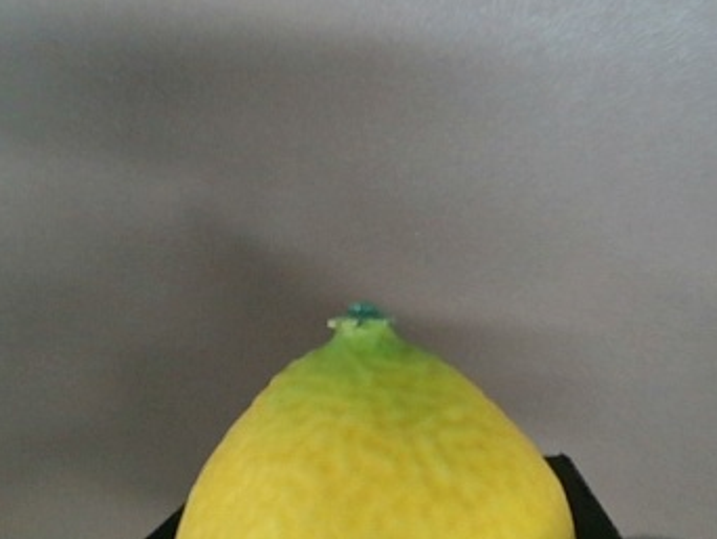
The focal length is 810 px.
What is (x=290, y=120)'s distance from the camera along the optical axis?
0.21 m

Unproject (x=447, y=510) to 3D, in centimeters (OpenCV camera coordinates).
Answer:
(1.2, 3.2, 11.0)

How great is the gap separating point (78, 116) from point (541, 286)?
0.423 feet

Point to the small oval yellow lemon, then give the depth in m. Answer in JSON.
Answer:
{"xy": [374, 531], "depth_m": 0.107}

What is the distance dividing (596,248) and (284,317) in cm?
8.6

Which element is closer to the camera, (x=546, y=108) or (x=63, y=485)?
(x=546, y=108)

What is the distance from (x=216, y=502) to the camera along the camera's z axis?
0.12m

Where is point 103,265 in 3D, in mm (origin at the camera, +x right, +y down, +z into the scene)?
(-67, -2, 225)

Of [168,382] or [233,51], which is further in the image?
[168,382]

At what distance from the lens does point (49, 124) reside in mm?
216

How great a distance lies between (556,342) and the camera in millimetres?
221

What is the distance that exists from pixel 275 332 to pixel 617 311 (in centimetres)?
9.3

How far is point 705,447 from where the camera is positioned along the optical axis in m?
0.23

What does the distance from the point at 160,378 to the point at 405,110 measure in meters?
0.10

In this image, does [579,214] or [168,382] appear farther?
[168,382]

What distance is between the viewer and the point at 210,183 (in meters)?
0.22

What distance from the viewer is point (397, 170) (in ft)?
0.69

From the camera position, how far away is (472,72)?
20.2cm
